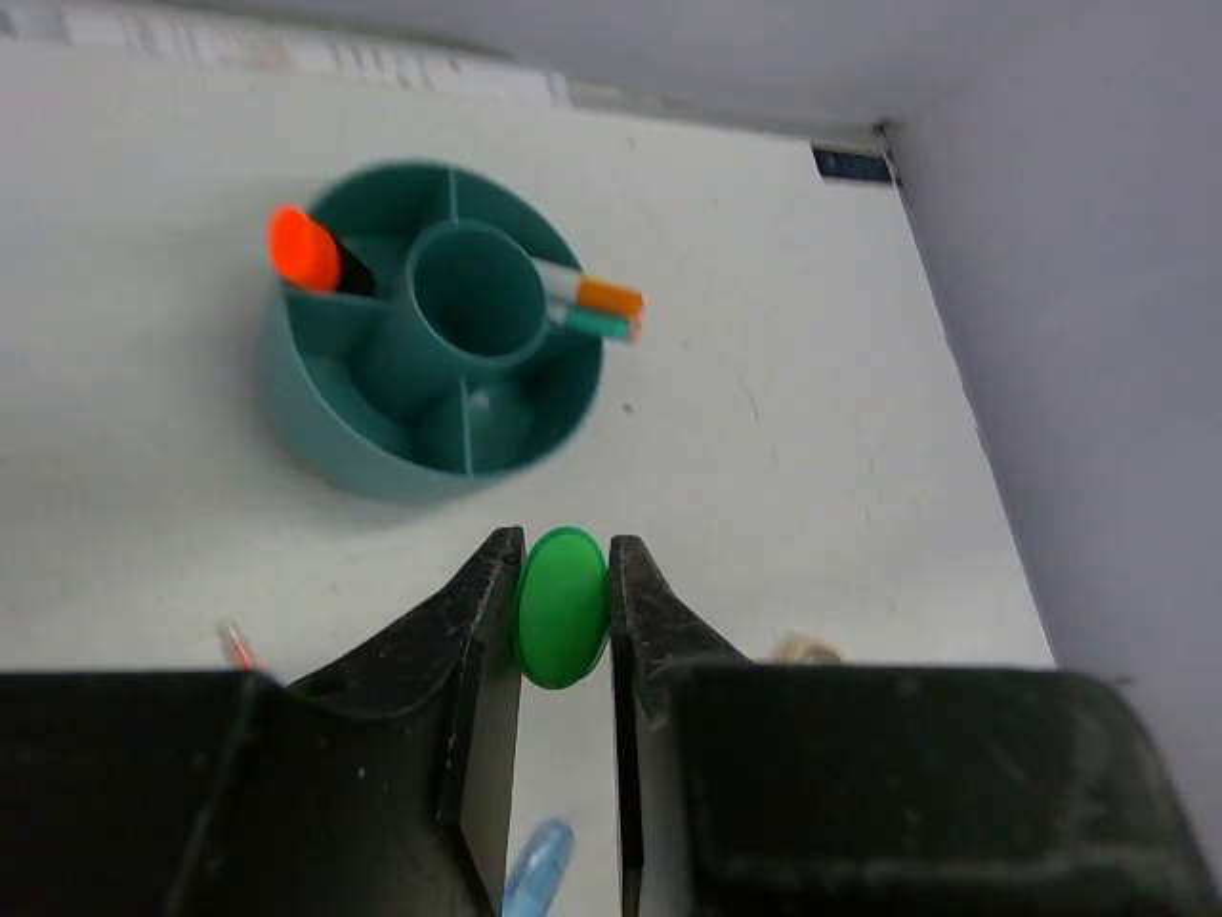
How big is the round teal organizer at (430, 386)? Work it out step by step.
Real size ≈ 14.6 cm
Edges: (377, 166), (465, 483)
Size in the image = √((465 - 377)² + (483 - 166)²) = 329 px
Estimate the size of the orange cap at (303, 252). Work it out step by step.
Real size ≈ 2.7 cm
Edges: (303, 213), (303, 287)
Size in the image = 287 - 213 = 74 px
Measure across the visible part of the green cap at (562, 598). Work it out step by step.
Real size ≈ 2.8 cm
Edges: (562, 528), (562, 686)
Size in the image = 686 - 528 = 158 px
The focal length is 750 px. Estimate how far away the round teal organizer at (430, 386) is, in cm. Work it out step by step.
Depth = focal length × real size / size in the image = 750 × 14.6 / 329 = 33.3 cm
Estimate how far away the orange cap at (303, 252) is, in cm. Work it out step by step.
Depth = focal length × real size / size in the image = 750 × 2.7 / 74 = 27.4 cm
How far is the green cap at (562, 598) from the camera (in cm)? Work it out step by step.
Depth = focal length × real size / size in the image = 750 × 2.8 / 158 = 13.3 cm
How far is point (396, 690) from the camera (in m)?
0.073
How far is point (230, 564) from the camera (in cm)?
34.4
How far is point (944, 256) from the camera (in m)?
0.747
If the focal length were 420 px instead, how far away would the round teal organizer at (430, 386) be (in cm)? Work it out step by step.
Depth = focal length × real size / size in the image = 420 × 14.6 / 329 = 18.6 cm
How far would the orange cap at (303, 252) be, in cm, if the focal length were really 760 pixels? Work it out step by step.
Depth = focal length × real size / size in the image = 760 × 2.7 / 74 = 27.7 cm
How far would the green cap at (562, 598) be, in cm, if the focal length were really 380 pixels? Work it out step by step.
Depth = focal length × real size / size in the image = 380 × 2.8 / 158 = 6.7 cm
